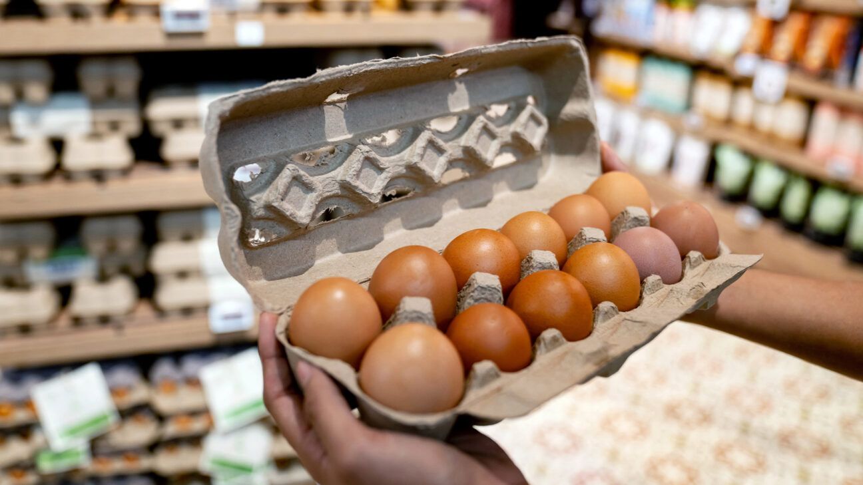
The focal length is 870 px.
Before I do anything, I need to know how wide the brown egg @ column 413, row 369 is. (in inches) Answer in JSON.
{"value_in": 1.7}
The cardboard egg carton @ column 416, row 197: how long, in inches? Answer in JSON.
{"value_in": 11.0}
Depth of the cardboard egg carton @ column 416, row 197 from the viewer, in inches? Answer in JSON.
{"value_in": 18.5}
